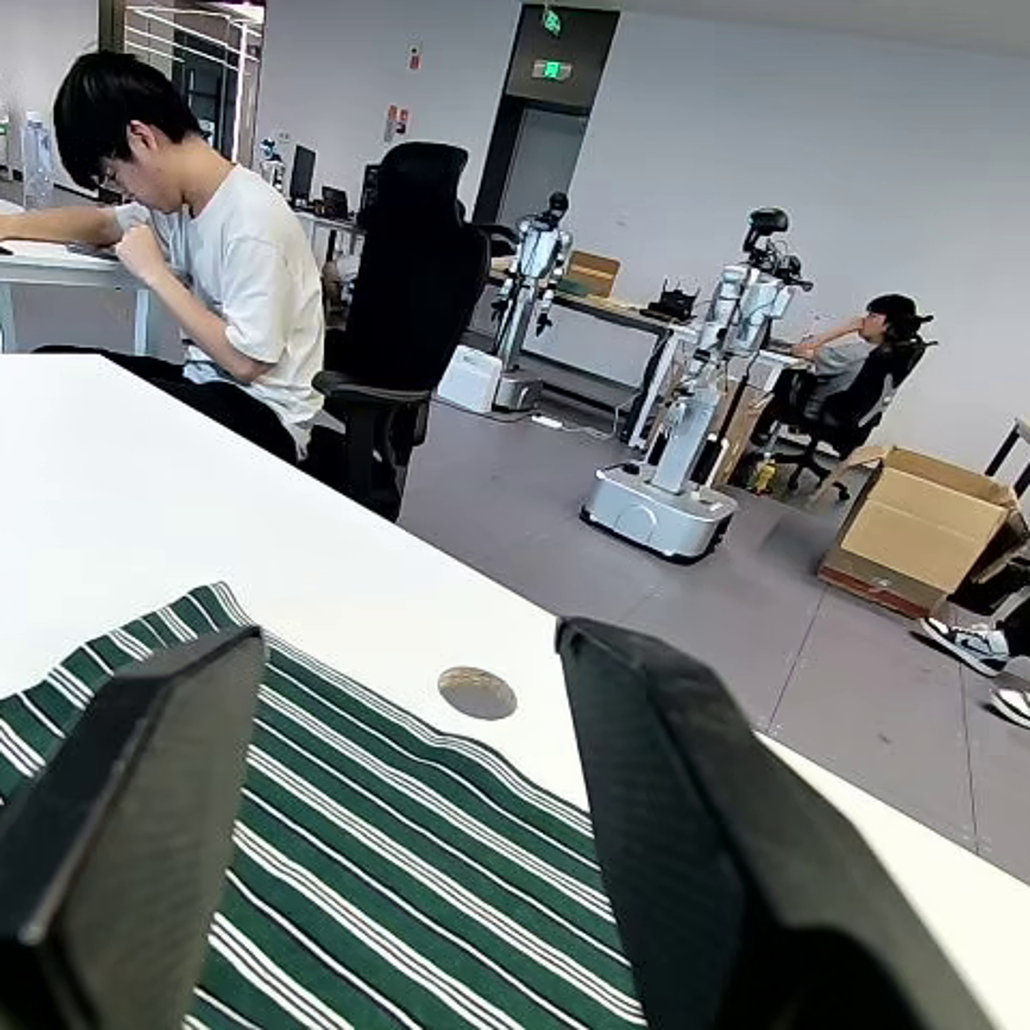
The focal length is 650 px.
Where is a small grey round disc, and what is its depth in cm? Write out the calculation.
Position in the image: (475, 692)
Endpoints: (439, 678), (516, 709)
Apparent size = sqrt((516 - 439)**2 + (709 - 678)**2) = 83 px
Actual size ~ 5.0 cm
Distance from the camera = focal length * actual size / apparent size = 650 * 5.0 / 83 = 39.2 cm
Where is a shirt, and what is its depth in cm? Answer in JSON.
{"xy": [241, 256], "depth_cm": 113.9}
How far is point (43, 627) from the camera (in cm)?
35.4
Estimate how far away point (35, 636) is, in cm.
34.6
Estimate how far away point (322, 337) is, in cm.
127.1
